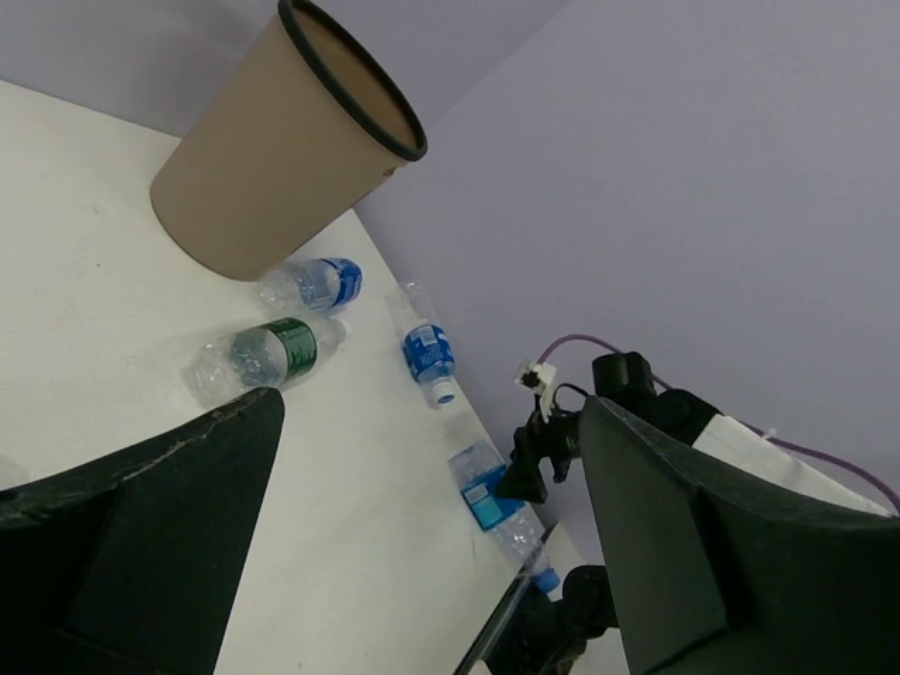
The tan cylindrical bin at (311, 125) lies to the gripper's left.
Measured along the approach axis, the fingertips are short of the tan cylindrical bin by 382 millimeters.
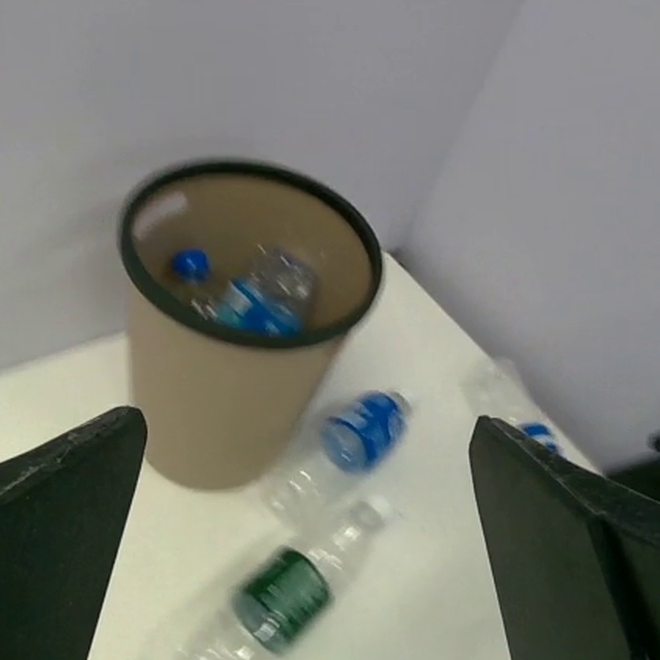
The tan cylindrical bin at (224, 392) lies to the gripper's left.
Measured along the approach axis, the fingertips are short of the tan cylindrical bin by 180 millimeters.
